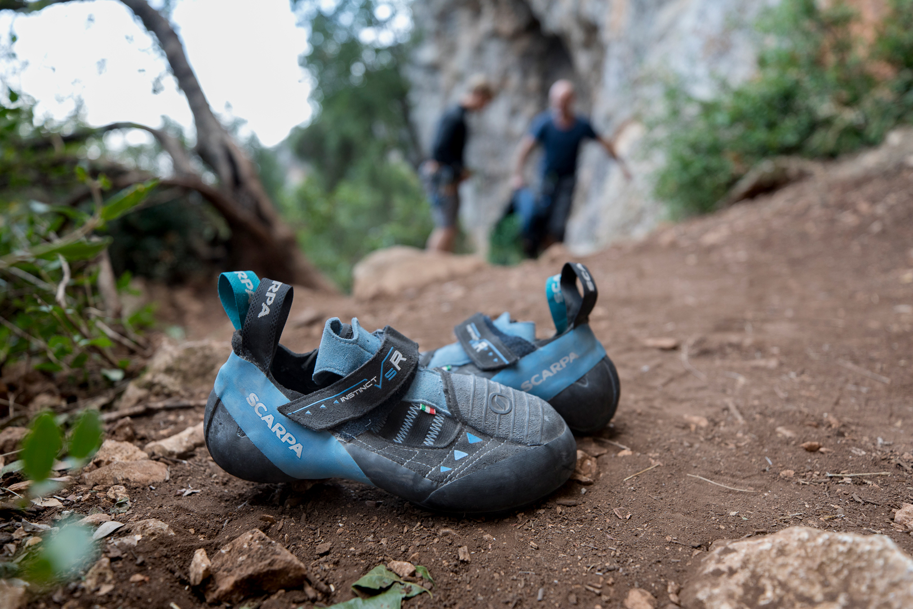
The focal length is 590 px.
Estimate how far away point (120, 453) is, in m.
0.432
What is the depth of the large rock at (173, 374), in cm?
61.2
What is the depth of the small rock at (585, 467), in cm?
43.5
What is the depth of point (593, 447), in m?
0.478
